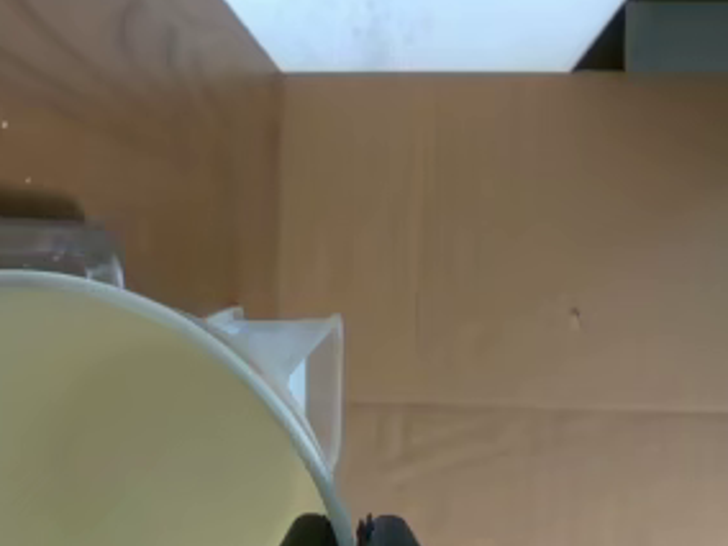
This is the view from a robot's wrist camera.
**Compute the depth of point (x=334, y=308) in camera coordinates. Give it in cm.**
106.6 cm.

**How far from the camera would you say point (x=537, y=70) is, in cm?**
103.4 cm.

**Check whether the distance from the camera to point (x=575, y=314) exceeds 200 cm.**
No.

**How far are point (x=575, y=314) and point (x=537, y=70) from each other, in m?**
0.306 m.

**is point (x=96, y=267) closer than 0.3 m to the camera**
No.

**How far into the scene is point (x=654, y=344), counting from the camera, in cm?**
104.8 cm.

